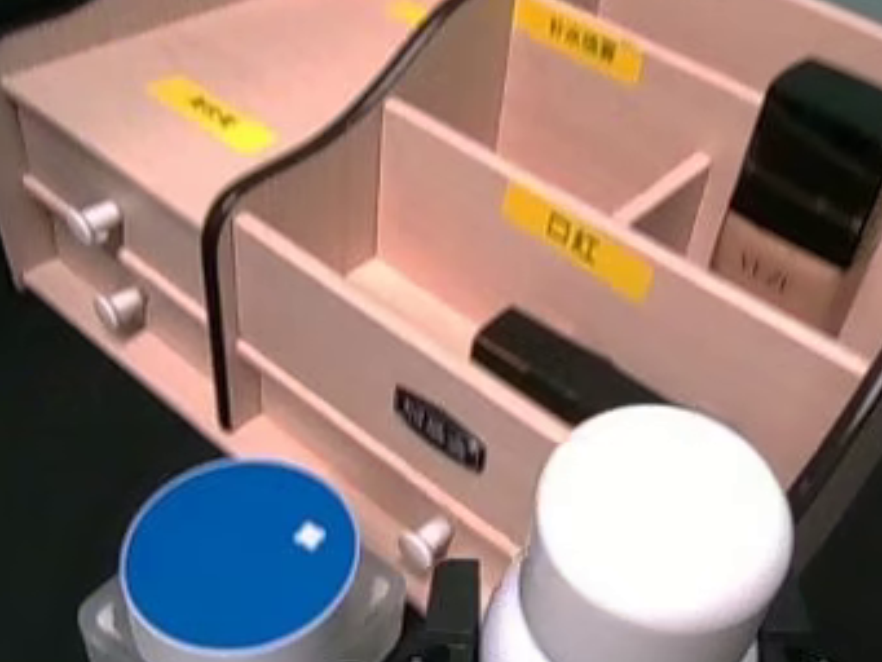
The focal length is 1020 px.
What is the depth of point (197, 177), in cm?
29.5
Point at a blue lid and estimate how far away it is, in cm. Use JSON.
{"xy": [241, 554], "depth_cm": 23.6}
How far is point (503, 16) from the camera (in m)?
0.331
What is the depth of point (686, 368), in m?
0.273
